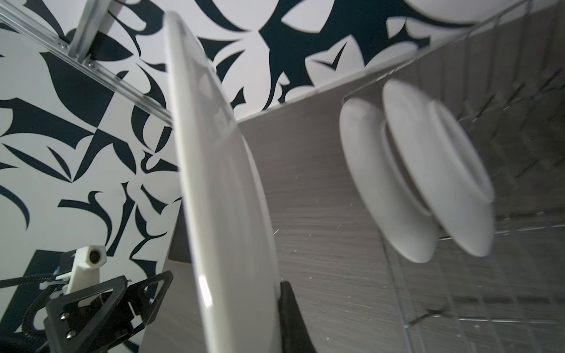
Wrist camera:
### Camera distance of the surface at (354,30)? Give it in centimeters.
Approximately 40.0 cm.

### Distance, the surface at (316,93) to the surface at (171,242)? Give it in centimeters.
Somewhere around 61.9 cm.

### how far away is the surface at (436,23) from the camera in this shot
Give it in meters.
It's roughly 0.366 m from the lens.

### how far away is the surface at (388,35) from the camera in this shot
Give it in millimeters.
Estimated at 396 mm.

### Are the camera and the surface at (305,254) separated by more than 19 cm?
yes

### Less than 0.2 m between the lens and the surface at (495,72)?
no

